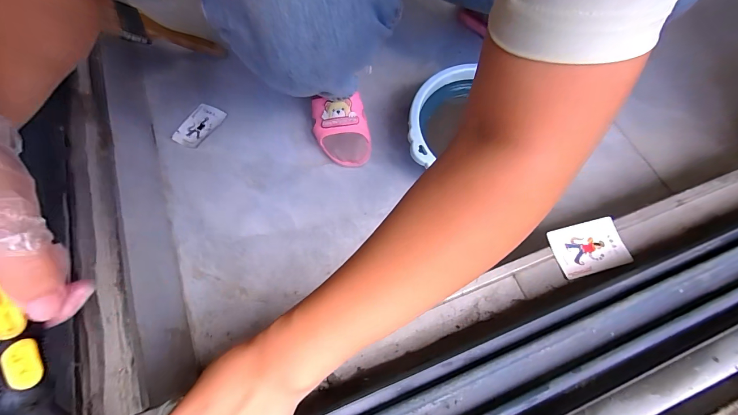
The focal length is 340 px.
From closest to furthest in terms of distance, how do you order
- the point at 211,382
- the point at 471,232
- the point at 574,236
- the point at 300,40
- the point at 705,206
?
the point at 471,232 → the point at 211,382 → the point at 300,40 → the point at 574,236 → the point at 705,206

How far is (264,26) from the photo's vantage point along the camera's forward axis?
0.785 feet

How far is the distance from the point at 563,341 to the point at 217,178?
1.668ft

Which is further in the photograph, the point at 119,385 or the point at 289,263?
the point at 289,263

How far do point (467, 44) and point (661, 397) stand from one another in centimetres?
62.4

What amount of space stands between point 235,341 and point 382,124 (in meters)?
0.417

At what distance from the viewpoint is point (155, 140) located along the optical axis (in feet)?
1.879

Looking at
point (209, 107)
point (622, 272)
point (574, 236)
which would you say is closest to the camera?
point (622, 272)

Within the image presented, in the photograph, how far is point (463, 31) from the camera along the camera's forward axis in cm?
68.5

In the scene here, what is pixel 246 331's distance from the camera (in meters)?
0.463

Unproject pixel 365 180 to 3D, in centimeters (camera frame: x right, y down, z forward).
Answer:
(-0.6, -4.4, 56.4)

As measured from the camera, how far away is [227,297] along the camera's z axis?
18.70 inches

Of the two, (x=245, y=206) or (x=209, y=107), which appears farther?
(x=209, y=107)

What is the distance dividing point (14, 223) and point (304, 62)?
0.197 metres

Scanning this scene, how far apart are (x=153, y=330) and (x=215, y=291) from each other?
0.110 meters

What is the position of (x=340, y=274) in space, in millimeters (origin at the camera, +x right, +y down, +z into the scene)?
(-18, 43, 220)

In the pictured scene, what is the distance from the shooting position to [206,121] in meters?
0.592

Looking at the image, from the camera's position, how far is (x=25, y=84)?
0.207m

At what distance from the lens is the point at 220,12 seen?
0.256 metres

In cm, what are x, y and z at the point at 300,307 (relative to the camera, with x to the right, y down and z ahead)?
(-4.5, 6.5, 22.3)

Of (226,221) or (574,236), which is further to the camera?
(226,221)

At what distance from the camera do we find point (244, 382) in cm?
21.7

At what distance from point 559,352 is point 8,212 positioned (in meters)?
0.385
